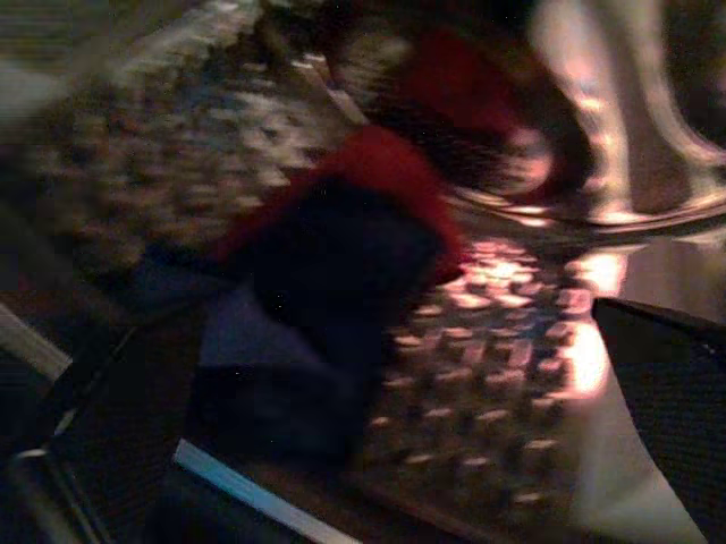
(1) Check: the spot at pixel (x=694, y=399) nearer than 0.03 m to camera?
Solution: No
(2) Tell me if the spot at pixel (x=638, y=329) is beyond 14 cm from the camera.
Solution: No
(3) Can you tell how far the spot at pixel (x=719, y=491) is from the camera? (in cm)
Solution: About 6.9 cm
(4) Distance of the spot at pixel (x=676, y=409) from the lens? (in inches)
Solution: About 2.9 in
